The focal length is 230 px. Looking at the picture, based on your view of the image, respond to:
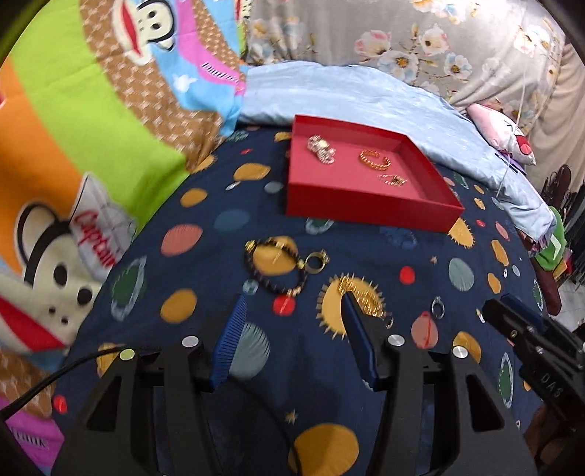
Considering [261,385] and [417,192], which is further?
[417,192]

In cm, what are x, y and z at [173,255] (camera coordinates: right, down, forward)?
(-12.4, 1.8, 21.3)

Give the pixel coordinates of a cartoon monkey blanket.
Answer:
(89,127)

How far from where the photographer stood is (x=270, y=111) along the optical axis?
415mm

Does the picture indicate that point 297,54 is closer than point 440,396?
No

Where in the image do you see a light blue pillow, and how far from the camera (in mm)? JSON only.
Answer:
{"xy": [366, 94], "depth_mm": 663}

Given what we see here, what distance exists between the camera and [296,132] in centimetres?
40.7

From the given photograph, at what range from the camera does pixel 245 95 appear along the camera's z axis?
1.549ft

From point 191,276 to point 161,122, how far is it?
0.252 meters

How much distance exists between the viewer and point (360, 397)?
144 mm

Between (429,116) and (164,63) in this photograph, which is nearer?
(164,63)

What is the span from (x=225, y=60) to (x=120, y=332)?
67.7cm

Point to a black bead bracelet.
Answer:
[275,266]

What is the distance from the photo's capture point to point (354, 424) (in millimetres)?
128

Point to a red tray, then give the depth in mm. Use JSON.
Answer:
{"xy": [366, 210], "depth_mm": 253}

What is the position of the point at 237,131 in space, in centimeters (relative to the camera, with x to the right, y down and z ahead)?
(-11.5, -22.3, 43.0)

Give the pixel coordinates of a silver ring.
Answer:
[438, 307]

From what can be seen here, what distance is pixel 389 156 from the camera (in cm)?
41.5

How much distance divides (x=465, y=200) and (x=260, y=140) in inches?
16.75

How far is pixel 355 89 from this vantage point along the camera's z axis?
0.695 m

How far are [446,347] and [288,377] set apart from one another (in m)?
0.161

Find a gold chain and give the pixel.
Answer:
[362,293]

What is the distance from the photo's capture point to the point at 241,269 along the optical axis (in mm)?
213
